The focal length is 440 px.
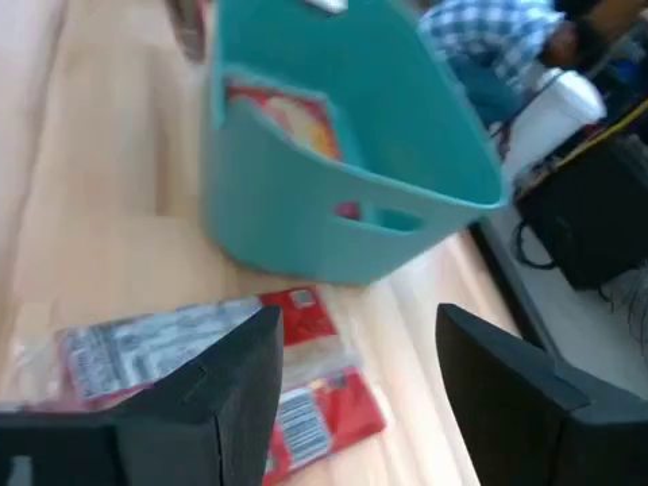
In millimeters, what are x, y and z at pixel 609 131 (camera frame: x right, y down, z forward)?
(1338, -521, 2021)

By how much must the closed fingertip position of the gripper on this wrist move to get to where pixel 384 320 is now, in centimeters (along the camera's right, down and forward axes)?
(3.5, 4.0, 22.0)

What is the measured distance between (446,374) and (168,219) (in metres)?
0.24

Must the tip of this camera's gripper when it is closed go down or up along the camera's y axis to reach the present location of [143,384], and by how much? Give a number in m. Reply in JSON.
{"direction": "down", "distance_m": 0.048}

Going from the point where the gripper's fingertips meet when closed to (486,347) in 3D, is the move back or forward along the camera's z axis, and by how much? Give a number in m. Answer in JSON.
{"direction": "back", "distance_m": 0.030}

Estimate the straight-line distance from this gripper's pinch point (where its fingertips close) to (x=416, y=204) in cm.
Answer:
14.7

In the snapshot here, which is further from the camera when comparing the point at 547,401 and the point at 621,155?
the point at 621,155

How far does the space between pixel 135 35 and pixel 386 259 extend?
0.31 m

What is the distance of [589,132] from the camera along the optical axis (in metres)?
2.38

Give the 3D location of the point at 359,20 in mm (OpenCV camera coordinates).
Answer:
(34, -212, 415)

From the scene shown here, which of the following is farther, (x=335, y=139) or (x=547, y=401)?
(x=335, y=139)

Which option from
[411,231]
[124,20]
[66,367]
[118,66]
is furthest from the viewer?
[124,20]

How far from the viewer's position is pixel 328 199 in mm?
231

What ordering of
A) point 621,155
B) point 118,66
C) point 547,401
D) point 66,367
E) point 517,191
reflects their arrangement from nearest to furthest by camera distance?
point 547,401 → point 66,367 → point 118,66 → point 621,155 → point 517,191

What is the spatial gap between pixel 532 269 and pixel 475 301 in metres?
1.89

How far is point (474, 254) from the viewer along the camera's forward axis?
17.42 inches

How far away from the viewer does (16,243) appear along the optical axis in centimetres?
23.3

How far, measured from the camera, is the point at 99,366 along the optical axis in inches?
7.96

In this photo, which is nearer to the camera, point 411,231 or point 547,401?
point 547,401

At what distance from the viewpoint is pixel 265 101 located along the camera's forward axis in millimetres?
404

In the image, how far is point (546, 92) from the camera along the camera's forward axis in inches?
89.37

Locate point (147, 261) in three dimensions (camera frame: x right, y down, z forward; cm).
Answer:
(-10.7, 1.1, 26.5)

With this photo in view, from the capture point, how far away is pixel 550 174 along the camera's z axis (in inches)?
87.69

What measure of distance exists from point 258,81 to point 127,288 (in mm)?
260

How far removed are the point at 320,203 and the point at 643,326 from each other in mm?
2689

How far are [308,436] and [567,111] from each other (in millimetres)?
2471

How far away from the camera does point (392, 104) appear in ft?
1.33
